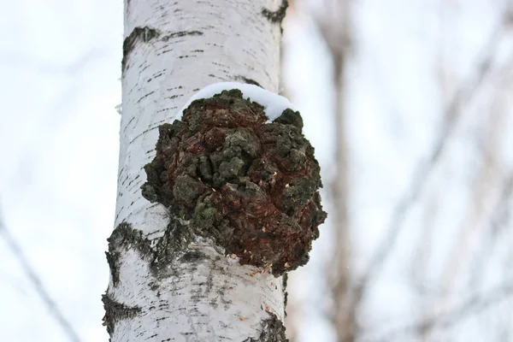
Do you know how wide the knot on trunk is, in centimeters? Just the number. 20.0
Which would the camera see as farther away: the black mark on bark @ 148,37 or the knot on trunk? black mark on bark
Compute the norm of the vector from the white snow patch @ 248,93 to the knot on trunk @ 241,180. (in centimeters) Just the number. 13.7
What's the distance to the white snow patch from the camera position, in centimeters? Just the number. 105.3
